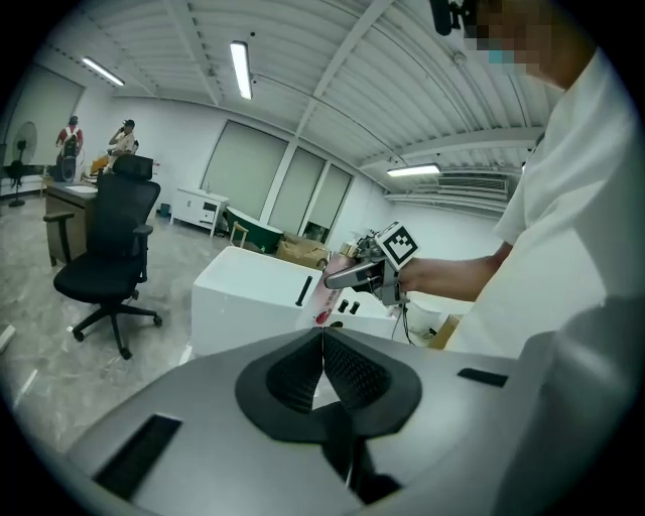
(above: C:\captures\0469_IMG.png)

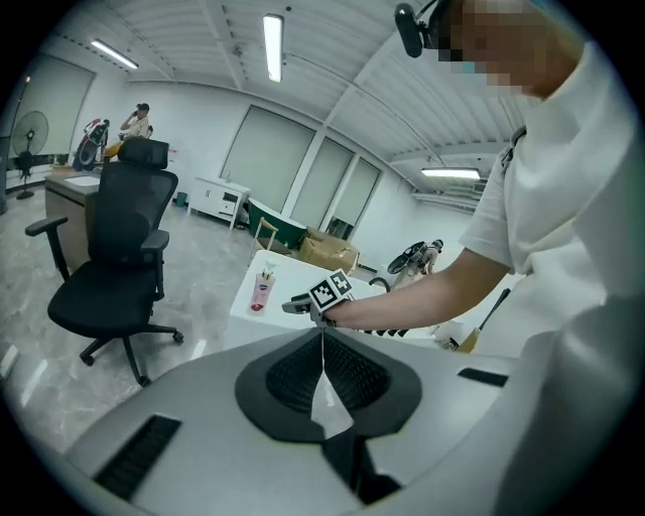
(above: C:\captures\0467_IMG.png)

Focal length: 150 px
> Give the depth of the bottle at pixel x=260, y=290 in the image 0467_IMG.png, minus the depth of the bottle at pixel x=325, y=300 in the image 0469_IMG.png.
0.23 metres
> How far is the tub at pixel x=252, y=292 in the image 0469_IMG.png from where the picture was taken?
0.80 metres
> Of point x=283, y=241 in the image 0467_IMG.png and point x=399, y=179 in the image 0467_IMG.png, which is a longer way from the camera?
Point x=399, y=179 in the image 0467_IMG.png
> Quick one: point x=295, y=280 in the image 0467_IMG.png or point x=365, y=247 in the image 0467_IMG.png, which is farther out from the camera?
Point x=365, y=247 in the image 0467_IMG.png
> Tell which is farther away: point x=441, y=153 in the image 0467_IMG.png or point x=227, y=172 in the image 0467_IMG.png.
Point x=227, y=172 in the image 0467_IMG.png
